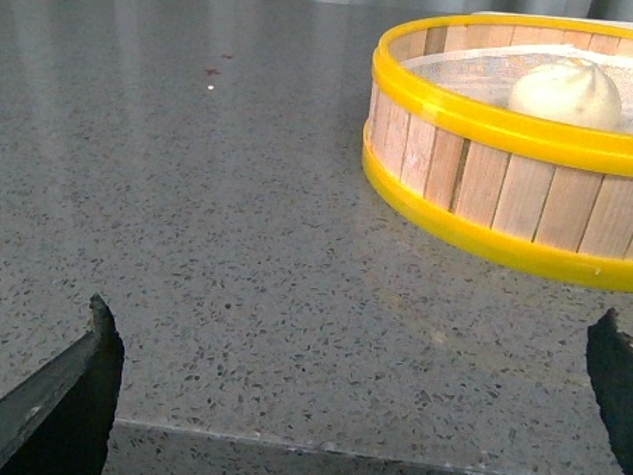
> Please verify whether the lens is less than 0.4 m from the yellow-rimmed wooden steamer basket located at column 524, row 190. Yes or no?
Yes
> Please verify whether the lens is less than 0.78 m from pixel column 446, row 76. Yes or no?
Yes
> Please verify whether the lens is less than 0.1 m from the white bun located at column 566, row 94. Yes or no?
No
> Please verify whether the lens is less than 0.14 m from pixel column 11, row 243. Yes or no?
No
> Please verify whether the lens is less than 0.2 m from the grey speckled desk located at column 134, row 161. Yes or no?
No
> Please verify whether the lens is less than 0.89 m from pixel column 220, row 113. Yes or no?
Yes
